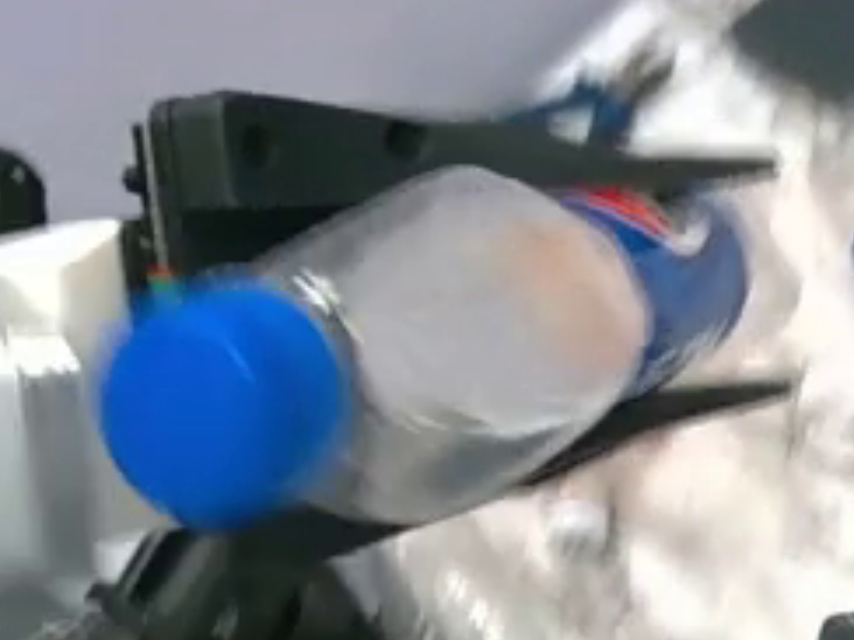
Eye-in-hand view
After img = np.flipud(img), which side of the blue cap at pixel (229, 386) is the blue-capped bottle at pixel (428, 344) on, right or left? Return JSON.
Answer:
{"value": "right"}
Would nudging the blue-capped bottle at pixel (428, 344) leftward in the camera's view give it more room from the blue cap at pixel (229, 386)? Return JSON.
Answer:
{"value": "no"}
